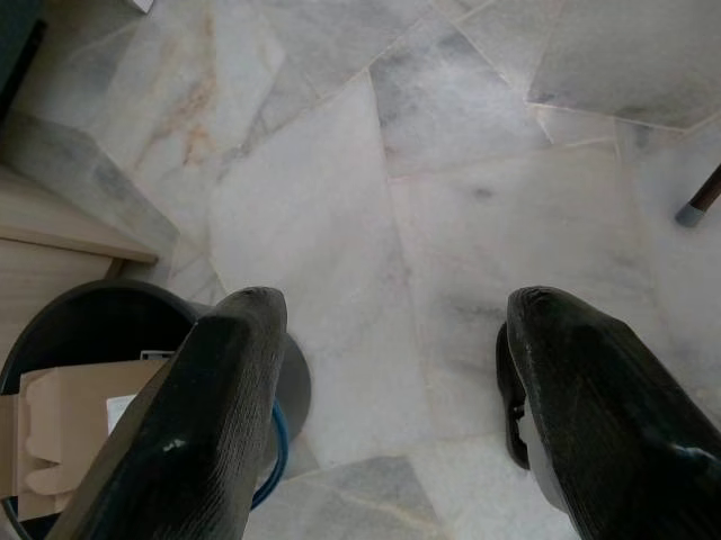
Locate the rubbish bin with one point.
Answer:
(79, 325)

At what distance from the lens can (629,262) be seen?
0.605 meters

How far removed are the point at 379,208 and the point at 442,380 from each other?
0.873ft

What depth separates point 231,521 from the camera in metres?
0.066

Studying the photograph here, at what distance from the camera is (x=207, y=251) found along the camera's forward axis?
0.776 m

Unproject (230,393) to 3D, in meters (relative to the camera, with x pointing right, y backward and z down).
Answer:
(-0.018, -0.062, 0.017)

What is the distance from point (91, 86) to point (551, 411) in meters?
1.042

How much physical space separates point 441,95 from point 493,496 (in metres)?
0.568

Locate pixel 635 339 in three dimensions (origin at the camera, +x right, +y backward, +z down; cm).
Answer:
(4.2, -7.2, 1.1)

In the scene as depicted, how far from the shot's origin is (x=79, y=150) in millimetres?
874

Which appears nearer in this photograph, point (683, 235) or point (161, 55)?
point (683, 235)

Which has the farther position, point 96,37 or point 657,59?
point 96,37

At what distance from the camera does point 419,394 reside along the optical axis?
64.6 centimetres

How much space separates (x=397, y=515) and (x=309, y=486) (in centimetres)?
13.3

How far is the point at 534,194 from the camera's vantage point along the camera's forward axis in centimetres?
64.2

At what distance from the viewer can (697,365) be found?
1.880 feet

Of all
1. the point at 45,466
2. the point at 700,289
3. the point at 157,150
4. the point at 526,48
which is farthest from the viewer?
the point at 157,150

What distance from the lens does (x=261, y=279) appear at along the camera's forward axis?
0.737 metres
